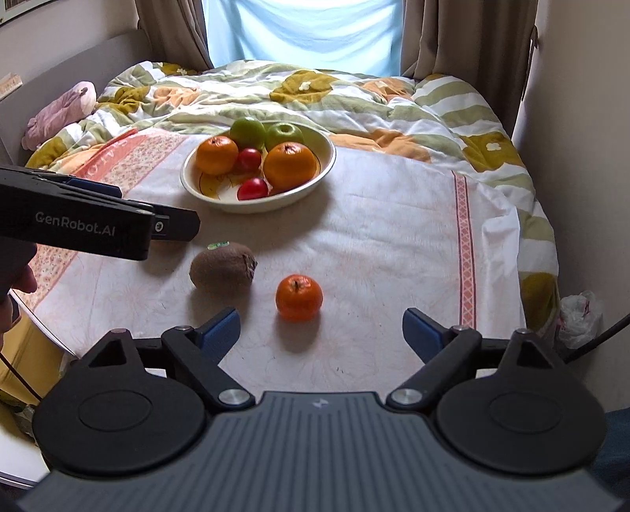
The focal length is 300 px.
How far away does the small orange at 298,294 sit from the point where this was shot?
Around 227 millimeters

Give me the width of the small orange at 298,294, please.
Around 38 millimeters

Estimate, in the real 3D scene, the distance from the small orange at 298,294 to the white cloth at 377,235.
Around 122 millimeters

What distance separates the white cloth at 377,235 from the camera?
Around 308 millimeters

